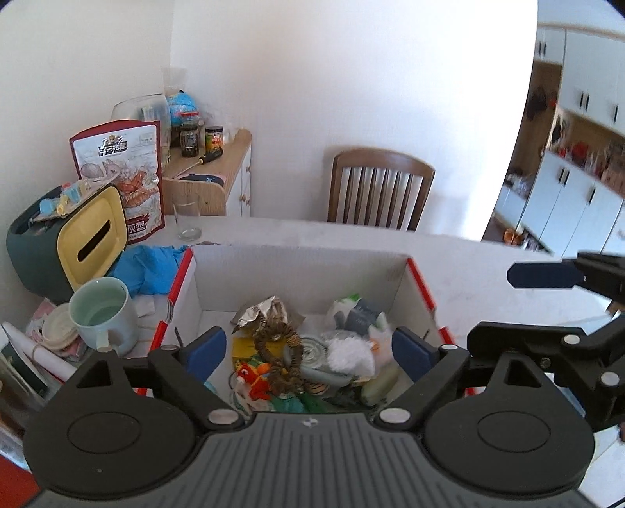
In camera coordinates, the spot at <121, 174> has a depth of 42 cm.
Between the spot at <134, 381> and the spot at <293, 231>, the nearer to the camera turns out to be the spot at <134, 381>.
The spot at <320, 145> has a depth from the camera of 114 cm.
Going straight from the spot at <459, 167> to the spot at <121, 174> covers 136 cm.
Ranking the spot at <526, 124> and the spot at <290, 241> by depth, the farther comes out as the spot at <526, 124>.
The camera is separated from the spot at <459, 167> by 123 cm.
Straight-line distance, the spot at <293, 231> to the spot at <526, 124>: 323 cm.
